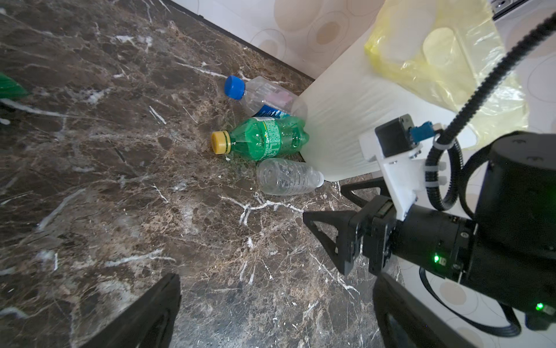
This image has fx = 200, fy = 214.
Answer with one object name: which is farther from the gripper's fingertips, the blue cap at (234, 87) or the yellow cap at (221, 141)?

blue cap

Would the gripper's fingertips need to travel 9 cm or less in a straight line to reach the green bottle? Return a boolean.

false

